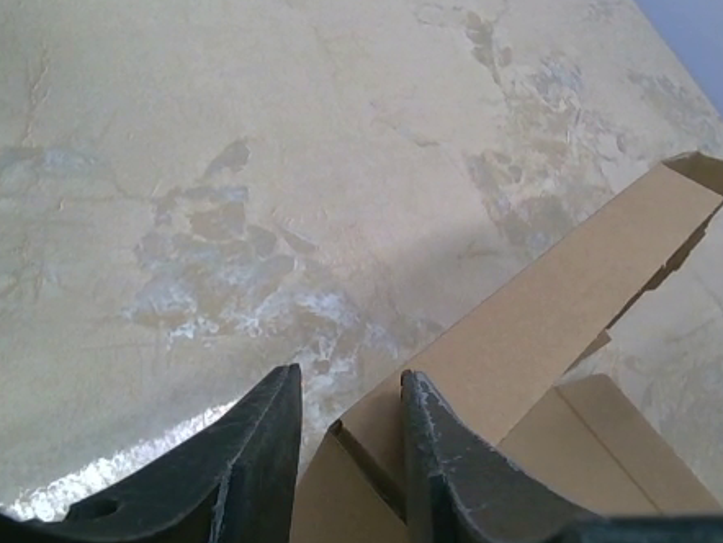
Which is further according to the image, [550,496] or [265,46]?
[265,46]

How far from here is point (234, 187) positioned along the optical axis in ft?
1.04

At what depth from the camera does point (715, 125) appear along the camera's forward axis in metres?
0.62

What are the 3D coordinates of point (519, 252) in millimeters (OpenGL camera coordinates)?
(98, 12, -391)

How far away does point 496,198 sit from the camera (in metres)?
0.41

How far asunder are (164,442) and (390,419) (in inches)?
5.19

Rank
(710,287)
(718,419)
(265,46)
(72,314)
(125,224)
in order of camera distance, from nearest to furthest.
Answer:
(72,314) → (125,224) → (265,46) → (718,419) → (710,287)

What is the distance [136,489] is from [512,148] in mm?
400

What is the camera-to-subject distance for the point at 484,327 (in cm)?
17.3

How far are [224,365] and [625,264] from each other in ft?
0.54

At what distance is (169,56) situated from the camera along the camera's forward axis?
13.25 inches

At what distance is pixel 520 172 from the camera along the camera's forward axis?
16.94 inches

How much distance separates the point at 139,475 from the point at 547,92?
0.47 metres

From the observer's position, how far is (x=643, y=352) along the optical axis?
403 millimetres

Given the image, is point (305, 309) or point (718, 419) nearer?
point (305, 309)

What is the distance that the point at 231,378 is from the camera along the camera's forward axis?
27.0 centimetres

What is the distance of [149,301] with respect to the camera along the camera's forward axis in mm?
269

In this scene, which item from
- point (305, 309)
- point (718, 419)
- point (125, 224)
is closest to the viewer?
point (125, 224)

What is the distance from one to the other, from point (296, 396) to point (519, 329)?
6.9cm

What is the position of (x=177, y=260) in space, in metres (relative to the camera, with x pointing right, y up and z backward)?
(-0.081, 0.005, -0.284)

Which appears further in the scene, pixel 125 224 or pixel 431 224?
pixel 431 224

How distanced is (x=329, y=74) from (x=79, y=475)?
10.32 inches

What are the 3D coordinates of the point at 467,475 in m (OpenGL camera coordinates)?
(0.014, -0.027, -0.085)
